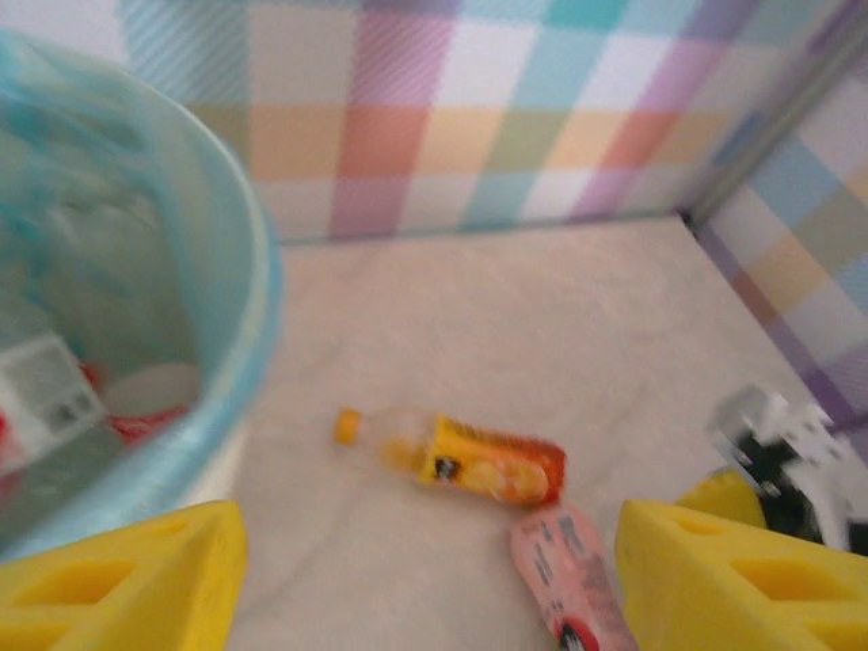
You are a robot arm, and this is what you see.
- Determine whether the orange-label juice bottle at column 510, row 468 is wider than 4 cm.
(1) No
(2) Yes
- (2)
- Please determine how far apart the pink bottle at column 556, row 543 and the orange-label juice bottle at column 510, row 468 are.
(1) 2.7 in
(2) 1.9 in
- (1)
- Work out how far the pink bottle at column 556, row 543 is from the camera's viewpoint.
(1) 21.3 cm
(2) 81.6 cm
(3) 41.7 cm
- (3)
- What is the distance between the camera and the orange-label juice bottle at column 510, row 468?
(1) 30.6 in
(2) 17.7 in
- (2)
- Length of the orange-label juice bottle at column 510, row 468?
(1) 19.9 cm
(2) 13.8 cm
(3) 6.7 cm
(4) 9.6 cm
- (1)
